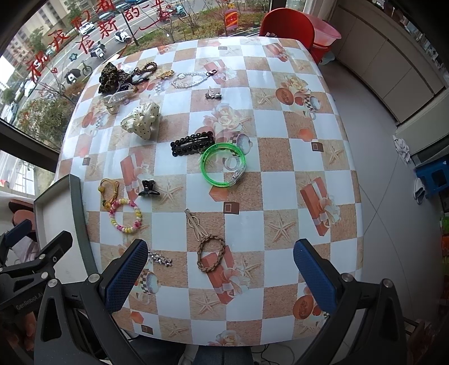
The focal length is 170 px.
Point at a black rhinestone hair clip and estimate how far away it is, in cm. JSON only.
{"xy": [194, 143], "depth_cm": 29.8}
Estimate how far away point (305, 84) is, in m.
0.323
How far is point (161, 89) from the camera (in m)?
0.345
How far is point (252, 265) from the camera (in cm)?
26.4
